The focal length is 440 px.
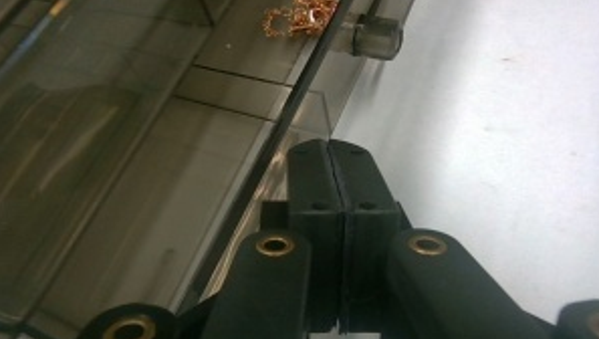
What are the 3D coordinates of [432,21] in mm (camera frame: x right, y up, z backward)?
(43, 47, -142)

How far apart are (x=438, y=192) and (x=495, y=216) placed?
0.015 metres

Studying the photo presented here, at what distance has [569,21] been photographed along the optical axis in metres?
0.132

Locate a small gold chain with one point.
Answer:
[301,13]

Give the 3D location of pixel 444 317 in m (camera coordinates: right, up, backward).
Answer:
(0.018, -0.019, -0.054)

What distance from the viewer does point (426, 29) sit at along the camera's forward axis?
0.141 metres

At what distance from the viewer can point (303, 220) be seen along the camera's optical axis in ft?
0.243

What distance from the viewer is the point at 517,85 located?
0.408ft

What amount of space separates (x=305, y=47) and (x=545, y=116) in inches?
2.92

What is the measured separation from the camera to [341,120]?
12.9cm

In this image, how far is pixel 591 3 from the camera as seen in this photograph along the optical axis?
0.440 ft

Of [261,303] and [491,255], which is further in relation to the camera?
[491,255]

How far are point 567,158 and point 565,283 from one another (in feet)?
0.108

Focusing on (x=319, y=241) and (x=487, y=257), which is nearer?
(x=319, y=241)

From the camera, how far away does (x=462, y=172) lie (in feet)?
0.375

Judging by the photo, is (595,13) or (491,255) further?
(595,13)

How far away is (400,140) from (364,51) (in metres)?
0.028

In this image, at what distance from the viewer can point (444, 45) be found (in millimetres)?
136
